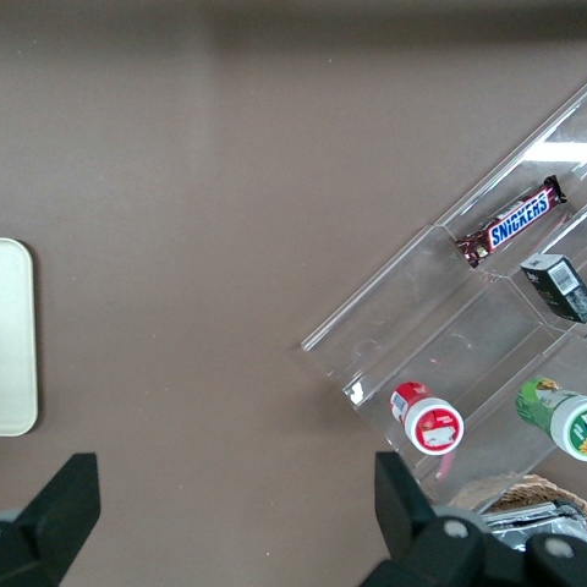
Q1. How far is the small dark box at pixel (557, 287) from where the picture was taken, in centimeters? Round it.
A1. Roughly 47cm from the viewpoint.

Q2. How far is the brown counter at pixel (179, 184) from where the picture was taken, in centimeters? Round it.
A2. I'd estimate 60cm.

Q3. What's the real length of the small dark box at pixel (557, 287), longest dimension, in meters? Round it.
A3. 0.08m, roughly.

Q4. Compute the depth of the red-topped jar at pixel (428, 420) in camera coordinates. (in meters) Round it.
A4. The depth is 0.44m.

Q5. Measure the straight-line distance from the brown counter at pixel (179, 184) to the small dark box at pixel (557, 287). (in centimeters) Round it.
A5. Just about 43cm.

